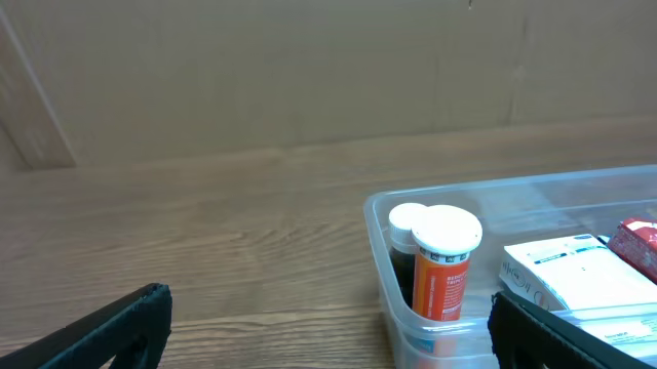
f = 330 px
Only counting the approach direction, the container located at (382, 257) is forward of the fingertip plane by 95 mm.
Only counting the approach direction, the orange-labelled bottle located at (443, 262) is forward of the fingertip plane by 55 mm.
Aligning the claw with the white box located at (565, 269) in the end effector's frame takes 184 mm right and 100 mm down.
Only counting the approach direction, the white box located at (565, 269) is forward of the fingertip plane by 133 mm.
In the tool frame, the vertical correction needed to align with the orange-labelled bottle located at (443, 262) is 30 mm down.
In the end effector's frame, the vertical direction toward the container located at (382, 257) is down.
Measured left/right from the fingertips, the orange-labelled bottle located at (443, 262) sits 55 mm right.
